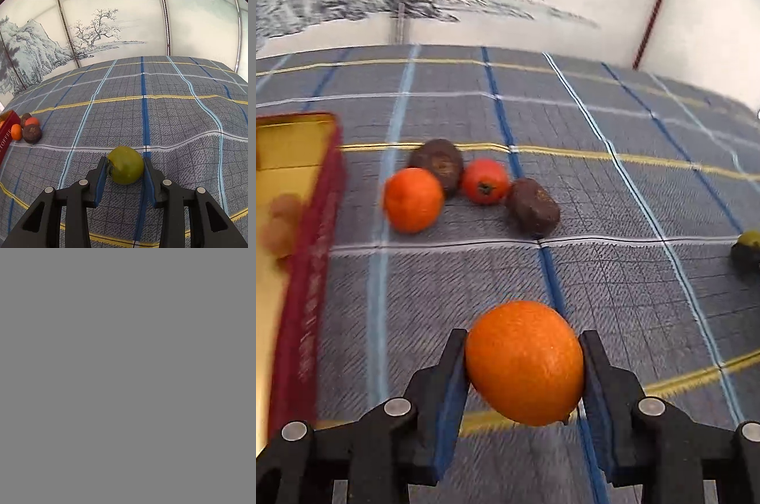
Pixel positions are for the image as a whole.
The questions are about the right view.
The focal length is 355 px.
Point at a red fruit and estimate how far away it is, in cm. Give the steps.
Location: (486, 181)
Edges: (478, 204), (493, 161)
Size in pixels = sqrt((493 - 478)**2 + (204 - 161)**2) = 46 px
Real size ~ 3.2 cm
Distance from the camera = focal length * real size / size in pixels = 355 * 3.2 / 46 = 24.7 cm
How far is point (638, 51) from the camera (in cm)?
64.9
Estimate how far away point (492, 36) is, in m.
0.582
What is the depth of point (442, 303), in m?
0.188
